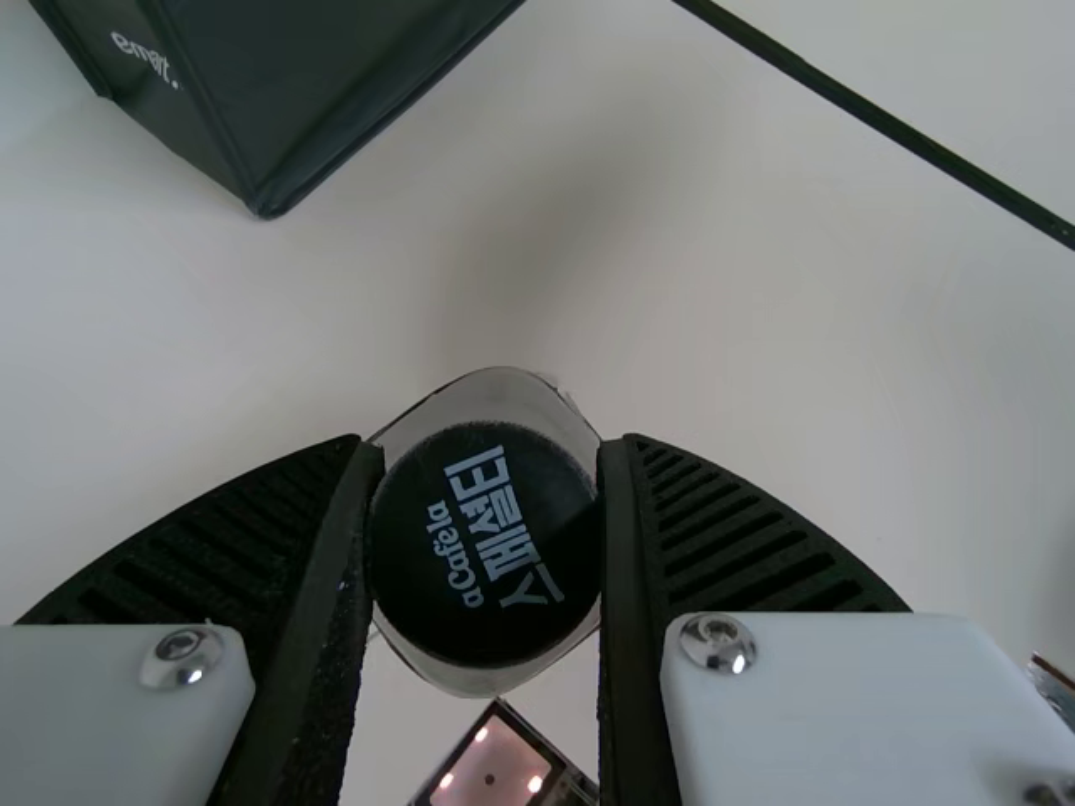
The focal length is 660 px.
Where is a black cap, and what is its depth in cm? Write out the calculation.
Pixel: (482, 521)
Opposite edges: (483, 423), (483, 667)
Apparent size = 667 − 423 = 244 px
Actual size ≈ 4.0 cm
Depth = focal length × actual size / apparent size = 660 × 4.0 / 244 = 10.8 cm
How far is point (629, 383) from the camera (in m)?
0.322
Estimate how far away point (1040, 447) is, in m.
0.327
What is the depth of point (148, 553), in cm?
8.8
